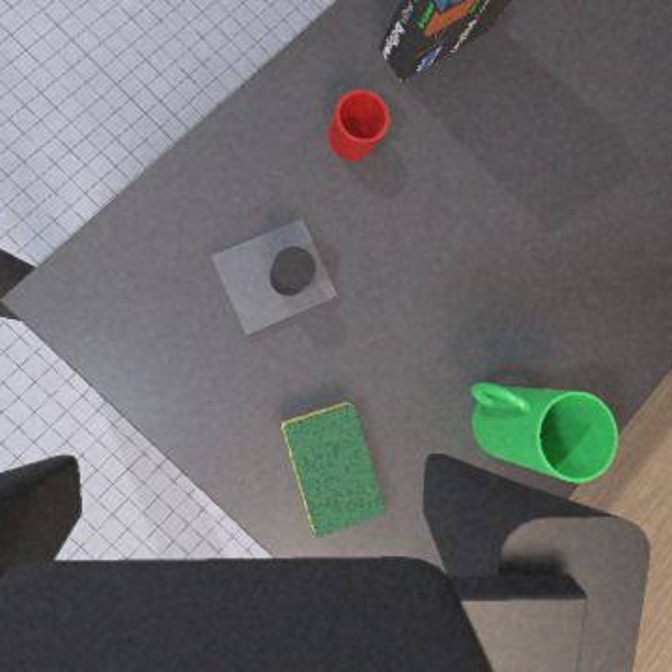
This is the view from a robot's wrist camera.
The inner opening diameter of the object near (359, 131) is 47mm.
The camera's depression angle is 77°.
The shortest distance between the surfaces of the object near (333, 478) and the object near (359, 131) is 259mm.
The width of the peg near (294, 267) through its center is 40mm.
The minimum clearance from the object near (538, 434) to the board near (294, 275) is 165mm.
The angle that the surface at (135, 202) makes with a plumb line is 90°.
